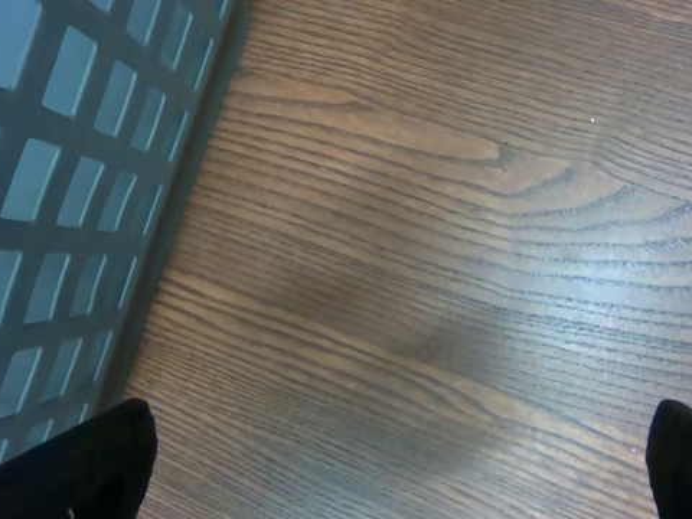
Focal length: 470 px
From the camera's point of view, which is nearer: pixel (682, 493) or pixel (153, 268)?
pixel (682, 493)
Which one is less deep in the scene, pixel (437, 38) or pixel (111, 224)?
pixel (111, 224)
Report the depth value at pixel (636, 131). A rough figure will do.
23 centimetres
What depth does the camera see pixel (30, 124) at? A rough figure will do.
15 centimetres
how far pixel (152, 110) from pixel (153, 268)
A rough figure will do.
9 centimetres
